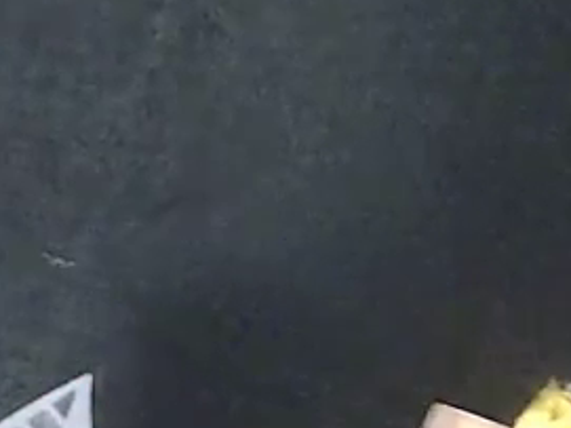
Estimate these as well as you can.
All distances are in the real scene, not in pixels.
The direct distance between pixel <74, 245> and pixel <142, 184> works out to 14 mm.
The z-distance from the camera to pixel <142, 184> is 143 mm.
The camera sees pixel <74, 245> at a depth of 141 mm.
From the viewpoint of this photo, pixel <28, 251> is 139 mm away.
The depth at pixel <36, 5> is 137 mm.
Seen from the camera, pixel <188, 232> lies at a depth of 145 mm.
